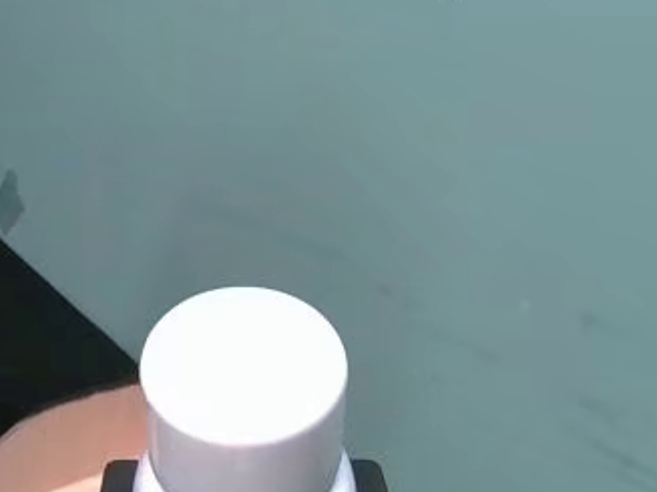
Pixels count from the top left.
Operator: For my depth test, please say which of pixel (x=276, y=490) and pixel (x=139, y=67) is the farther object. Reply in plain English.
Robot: Pixel (x=139, y=67) lies farther out.
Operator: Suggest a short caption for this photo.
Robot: White cylinder above a grey-green surface
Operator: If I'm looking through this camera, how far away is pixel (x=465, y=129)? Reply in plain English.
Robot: That's 44.1 cm.
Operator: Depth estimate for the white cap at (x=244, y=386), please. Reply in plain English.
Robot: Roughly 12.6 cm from the viewpoint.
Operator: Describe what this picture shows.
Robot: A white cylinder with a bright round top stands out against a smudged grey-green surface, with black and pinkish-orange areas at the lower left.
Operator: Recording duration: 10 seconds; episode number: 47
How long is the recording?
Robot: The recording is 10 seconds long.
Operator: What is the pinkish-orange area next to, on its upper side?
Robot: A black area
